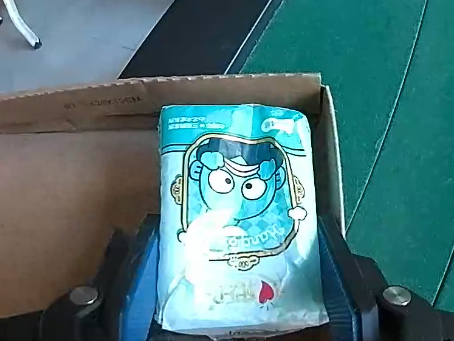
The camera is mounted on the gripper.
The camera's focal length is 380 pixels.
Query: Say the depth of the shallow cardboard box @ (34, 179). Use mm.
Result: It's 186 millimetres away.
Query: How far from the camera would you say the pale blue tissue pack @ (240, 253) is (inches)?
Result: Estimated at 4.1 inches.
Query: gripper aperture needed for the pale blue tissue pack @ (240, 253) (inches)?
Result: Close to 1.9 inches.
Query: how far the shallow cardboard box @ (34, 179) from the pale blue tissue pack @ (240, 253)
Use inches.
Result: Best guess: 5.5 inches.
